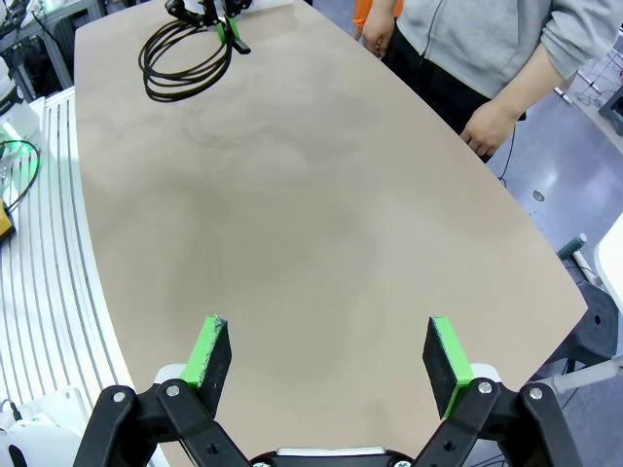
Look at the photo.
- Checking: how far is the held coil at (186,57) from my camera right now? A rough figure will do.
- About 61 cm.
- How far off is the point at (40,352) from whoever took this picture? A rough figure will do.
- The depth is 45 cm.
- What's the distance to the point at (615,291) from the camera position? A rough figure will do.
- Depth: 45 cm.
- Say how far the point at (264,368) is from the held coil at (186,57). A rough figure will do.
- 60 cm
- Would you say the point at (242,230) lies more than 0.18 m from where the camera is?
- Yes
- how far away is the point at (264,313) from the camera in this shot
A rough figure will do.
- The point at (264,313) sits about 39 cm away.
